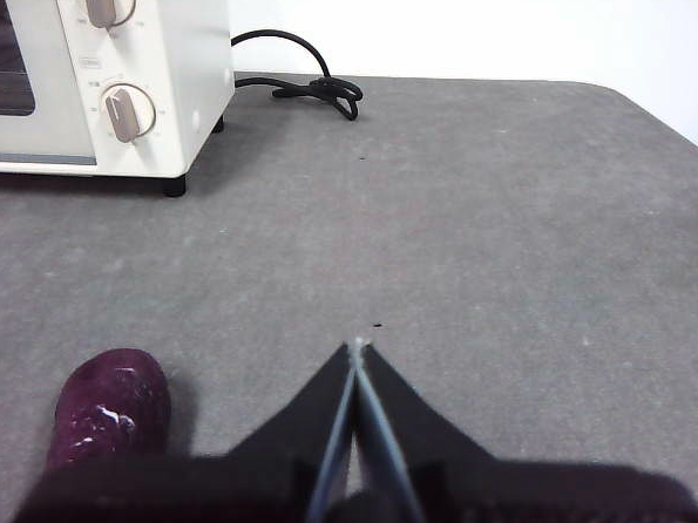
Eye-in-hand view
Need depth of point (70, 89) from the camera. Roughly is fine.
37 cm

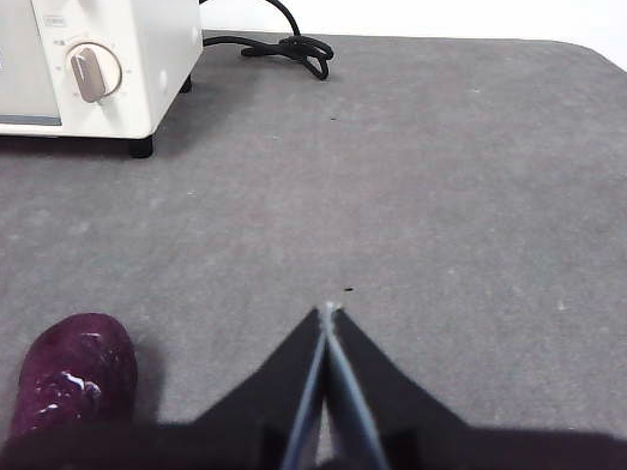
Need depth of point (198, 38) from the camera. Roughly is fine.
55 cm

